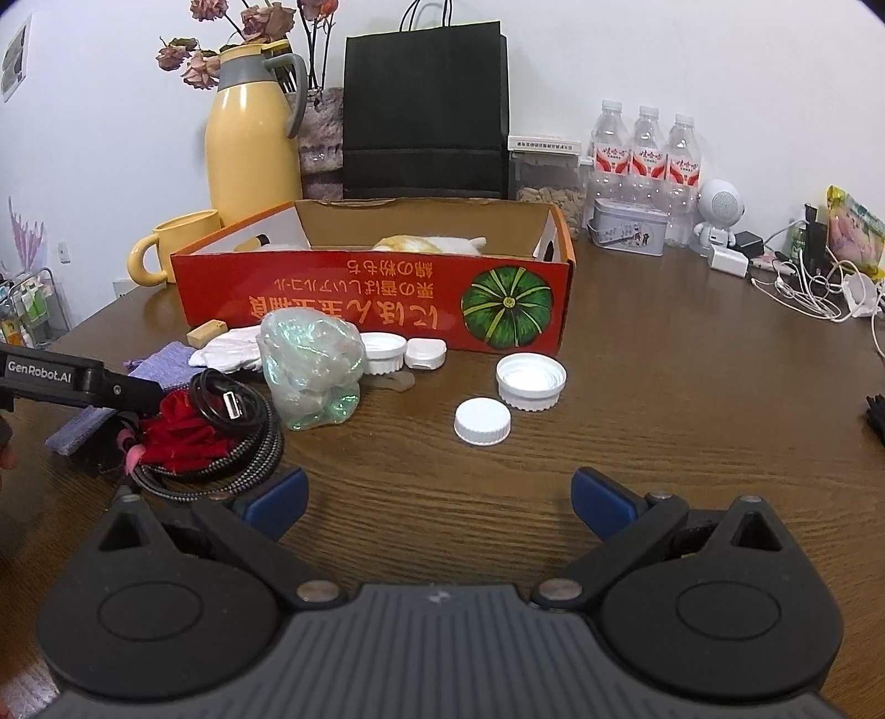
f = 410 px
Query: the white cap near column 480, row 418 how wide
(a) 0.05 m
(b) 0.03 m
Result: b
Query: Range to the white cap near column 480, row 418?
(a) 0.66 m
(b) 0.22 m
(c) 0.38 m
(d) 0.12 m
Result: b
